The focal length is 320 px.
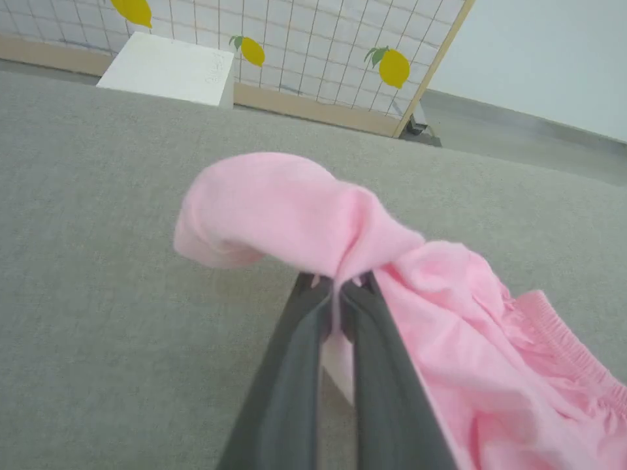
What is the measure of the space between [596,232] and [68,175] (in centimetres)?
50.3

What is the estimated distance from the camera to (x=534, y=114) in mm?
981

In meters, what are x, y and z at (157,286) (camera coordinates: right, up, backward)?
(-0.095, -0.031, -0.200)

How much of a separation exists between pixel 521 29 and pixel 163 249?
0.988 metres

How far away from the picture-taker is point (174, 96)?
57.4 cm

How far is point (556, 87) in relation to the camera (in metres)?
0.902

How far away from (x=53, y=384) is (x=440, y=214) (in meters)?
0.293

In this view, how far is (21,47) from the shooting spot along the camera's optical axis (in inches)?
26.43

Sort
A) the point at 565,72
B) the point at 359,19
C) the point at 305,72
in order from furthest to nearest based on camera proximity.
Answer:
the point at 565,72 → the point at 305,72 → the point at 359,19

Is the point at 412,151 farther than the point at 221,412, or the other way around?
the point at 412,151

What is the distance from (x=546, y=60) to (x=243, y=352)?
1082 millimetres

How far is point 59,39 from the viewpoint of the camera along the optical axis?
2.157 feet

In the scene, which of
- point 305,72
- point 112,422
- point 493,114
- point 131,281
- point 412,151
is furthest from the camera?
point 493,114

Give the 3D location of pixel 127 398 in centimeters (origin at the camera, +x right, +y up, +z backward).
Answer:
(-9.6, -8.4, -16.9)

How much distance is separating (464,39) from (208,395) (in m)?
0.962

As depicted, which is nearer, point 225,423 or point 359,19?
point 225,423

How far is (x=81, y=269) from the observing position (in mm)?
195

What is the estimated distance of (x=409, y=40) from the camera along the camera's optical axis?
64.4cm

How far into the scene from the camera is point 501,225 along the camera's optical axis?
30.3cm

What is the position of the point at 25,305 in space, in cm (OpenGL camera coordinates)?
(-15.9, -3.9, -17.9)

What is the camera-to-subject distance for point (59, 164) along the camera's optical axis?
23.0 cm

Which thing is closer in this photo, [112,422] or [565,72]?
[112,422]

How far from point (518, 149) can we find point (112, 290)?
44.82 inches
